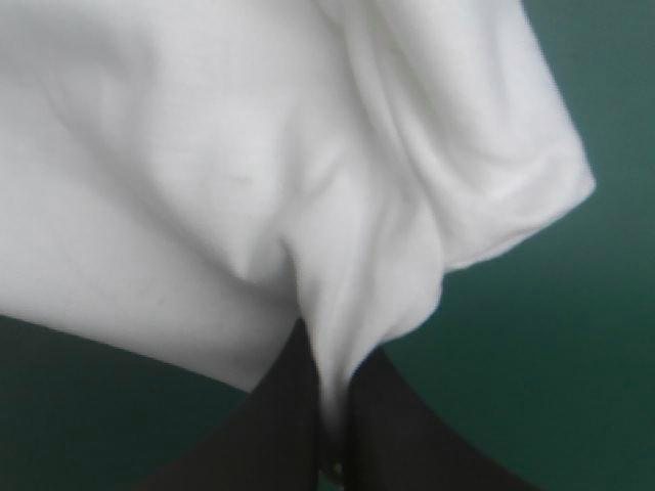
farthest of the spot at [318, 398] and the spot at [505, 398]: The spot at [505, 398]
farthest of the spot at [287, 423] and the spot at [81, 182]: The spot at [81, 182]
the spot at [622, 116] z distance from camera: 16 centimetres
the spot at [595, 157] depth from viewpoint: 16 centimetres
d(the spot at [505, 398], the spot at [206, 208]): 14 centimetres
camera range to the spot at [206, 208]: 12 centimetres
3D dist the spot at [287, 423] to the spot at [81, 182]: 9 centimetres
